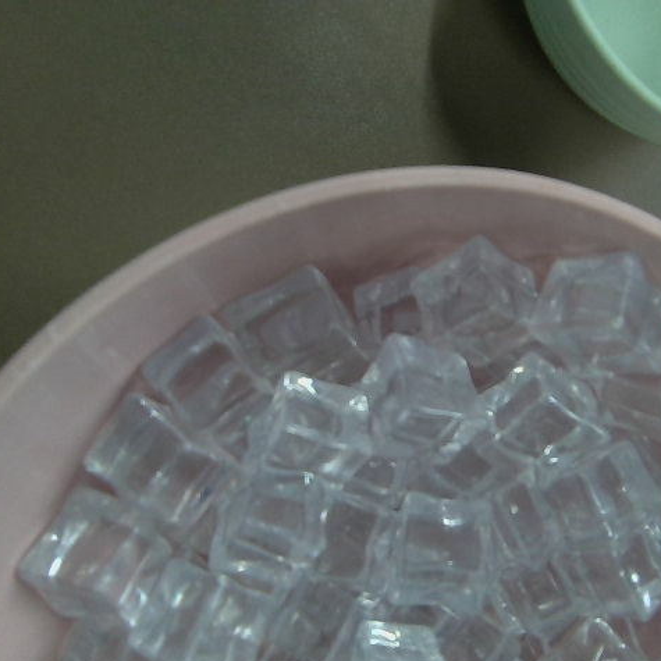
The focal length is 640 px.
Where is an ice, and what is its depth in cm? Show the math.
Pixel: (99, 555)
Edges: (60, 614), (132, 511)
Apparent size = √((132 − 60)² + (614 − 511)²) = 126 px
Physical size ≈ 2.8 cm
Distance from the camera = focal length × physical size ÷ apparent size = 640 × 2.8 ÷ 126 = 14.2 cm
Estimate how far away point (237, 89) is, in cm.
20.0
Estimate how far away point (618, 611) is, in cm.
16.6
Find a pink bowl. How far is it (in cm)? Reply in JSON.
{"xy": [369, 223], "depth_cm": 13.0}
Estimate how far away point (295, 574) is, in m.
0.16
